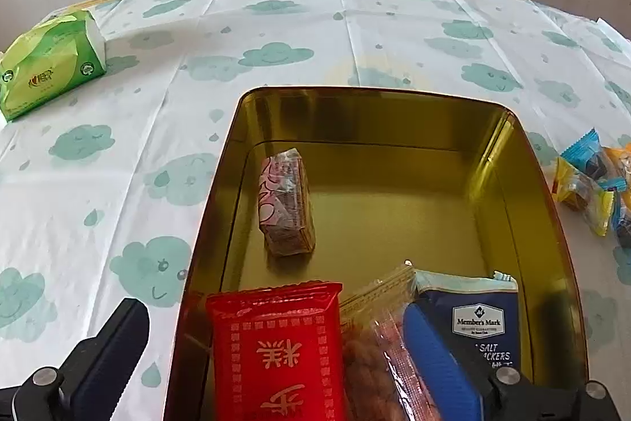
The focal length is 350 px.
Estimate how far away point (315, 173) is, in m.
0.228
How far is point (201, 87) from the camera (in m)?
0.293
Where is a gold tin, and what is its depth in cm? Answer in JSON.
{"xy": [542, 184], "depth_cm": 15.0}
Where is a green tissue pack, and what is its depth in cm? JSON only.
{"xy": [50, 64], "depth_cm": 29.2}
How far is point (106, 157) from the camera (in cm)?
25.6
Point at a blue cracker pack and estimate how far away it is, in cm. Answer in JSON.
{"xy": [479, 322], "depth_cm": 14.5}
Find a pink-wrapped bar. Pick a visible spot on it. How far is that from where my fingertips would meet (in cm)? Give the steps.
Where the fingertips would meet: at (275, 299), depth: about 13.1 cm
Pink-wrapped bar: at (286, 203), depth: about 17.6 cm
Forward = object depth - fingertip depth = 17.6 - 13.1 = 4.5 cm
Right of the fingertips: about 0.5 cm
Down from the fingertips: about -3.7 cm
Straight-line distance = sqrt(forward^2 + right^2 + down^2) = sqrt(4.5^2 + 0.5^2 + (-3.7)^2) = 5.8 cm
